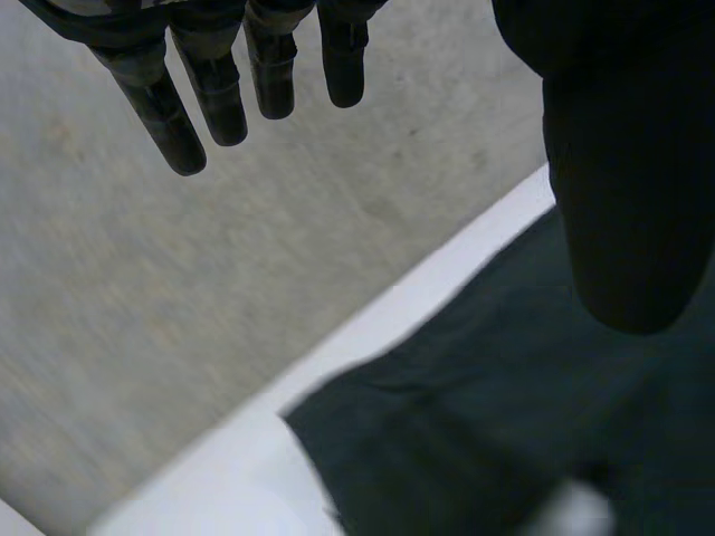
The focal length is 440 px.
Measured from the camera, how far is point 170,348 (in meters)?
0.58

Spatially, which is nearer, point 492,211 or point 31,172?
point 31,172

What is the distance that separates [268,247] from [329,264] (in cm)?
8.9

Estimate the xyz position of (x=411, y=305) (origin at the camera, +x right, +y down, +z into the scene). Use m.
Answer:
(0.070, 0.044, 0.579)

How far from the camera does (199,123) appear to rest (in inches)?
21.87

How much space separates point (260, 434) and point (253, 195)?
0.31 metres

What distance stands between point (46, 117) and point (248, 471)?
0.47m

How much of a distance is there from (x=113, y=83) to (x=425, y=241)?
1.514 ft

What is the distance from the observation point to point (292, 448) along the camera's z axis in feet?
1.58

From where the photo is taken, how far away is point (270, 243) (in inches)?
23.73

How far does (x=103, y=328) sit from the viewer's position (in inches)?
21.58

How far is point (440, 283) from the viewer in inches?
23.09

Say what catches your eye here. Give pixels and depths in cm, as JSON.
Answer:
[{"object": "lit grey wall", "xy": [169, 314], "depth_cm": 57.1}]

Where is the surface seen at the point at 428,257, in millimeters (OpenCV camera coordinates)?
(107, -22, 676)

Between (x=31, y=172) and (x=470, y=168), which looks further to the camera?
(x=470, y=168)

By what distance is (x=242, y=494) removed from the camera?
0.46 m

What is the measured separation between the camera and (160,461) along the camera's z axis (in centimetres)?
58.6
